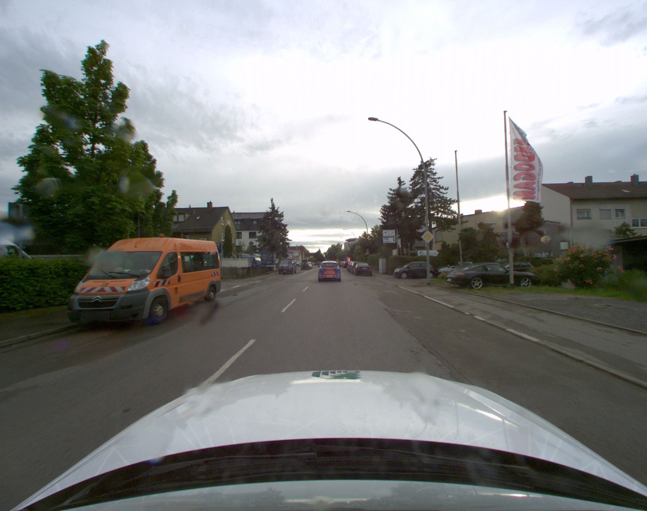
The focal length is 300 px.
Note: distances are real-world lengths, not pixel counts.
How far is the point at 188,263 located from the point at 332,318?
6010mm

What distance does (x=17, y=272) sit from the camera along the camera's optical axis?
912cm

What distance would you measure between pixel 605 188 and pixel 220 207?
2280 inches

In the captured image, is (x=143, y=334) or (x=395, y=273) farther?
(x=395, y=273)

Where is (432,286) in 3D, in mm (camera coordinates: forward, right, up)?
(16030, 6009, -1696)

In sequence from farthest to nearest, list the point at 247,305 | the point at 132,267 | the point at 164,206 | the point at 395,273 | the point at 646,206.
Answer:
the point at 646,206 → the point at 395,273 → the point at 164,206 → the point at 247,305 → the point at 132,267

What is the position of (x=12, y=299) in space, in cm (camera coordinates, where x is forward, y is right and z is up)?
(906, -925, -130)

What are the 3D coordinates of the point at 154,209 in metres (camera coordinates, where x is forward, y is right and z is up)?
(19.76, -11.04, 2.97)

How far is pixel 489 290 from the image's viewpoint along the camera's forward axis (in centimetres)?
1273

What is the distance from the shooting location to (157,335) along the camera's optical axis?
6799 mm

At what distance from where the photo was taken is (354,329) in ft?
21.3

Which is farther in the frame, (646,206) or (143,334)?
(646,206)

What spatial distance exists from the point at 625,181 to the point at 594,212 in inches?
457

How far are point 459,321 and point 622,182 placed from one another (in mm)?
53787

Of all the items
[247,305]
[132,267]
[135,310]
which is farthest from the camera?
[247,305]

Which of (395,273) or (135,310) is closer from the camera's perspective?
(135,310)

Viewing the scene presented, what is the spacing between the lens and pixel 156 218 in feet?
61.5

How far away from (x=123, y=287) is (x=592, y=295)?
1560 centimetres

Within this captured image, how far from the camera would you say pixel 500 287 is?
13008 mm

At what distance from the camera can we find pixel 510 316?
25.0 feet

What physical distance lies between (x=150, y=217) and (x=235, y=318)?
1306 centimetres

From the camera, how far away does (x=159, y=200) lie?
19.4 meters

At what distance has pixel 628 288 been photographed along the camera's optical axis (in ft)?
38.3
